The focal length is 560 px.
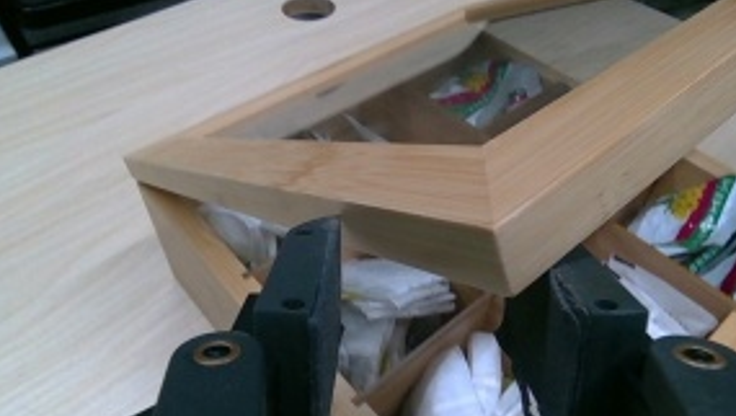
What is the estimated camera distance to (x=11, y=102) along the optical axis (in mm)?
429

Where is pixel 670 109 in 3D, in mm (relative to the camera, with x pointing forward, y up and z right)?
(98, 17, 53)

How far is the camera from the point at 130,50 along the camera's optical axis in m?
0.479

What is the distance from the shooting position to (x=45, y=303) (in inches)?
11.98

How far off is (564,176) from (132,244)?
0.301 m

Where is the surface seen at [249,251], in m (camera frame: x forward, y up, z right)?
(0.247, -0.020, -0.052)

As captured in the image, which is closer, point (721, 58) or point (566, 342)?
point (566, 342)

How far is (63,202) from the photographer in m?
0.356

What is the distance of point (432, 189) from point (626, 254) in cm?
18.0

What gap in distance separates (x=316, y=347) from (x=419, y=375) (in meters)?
0.147

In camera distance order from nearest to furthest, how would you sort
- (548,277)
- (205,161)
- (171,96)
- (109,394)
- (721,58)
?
(548,277)
(721,58)
(205,161)
(109,394)
(171,96)

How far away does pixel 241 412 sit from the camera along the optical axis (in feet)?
0.195

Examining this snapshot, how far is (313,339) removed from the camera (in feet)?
0.241

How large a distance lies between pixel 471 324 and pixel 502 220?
0.147m

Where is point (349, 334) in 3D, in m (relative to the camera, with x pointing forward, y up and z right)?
(0.226, -0.052, -0.007)

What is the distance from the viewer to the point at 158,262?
0.324m

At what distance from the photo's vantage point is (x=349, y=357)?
0.730 ft

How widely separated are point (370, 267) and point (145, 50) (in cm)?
34.7

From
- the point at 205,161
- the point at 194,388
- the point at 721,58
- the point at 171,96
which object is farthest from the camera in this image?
the point at 171,96

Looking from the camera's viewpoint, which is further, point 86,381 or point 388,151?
point 86,381

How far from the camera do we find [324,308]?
0.261 feet

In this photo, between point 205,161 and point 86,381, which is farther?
point 86,381

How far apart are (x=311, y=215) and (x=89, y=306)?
0.730 feet
